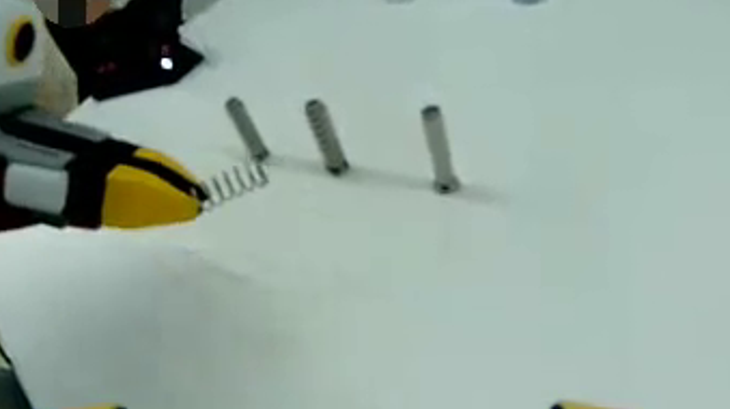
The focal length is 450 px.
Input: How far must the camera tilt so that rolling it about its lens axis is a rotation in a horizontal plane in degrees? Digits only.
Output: 48
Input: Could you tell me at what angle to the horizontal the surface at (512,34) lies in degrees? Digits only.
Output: 0
